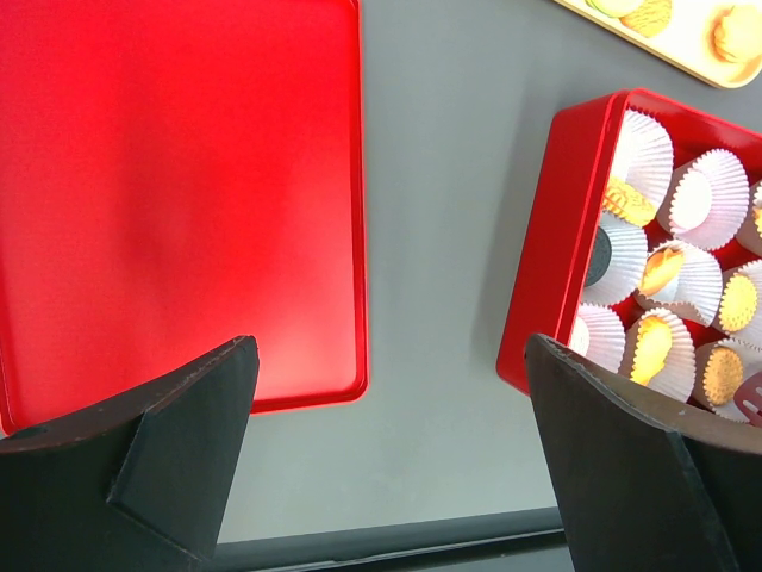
<question>From the camera's spot, on which side of the red lid seen at (181, 137) should I tell someone to look for the orange cookie seen at (649, 20), right or left?</question>
<answer>right</answer>
<question>Two claims: the red lid seen at (181, 137) is to the left of the orange cookie seen at (649, 20), or the red lid seen at (181, 137) is to the right of the orange cookie seen at (649, 20), from the camera's view. Which direction appears in the true claim: left or right?</question>
<answer>left</answer>
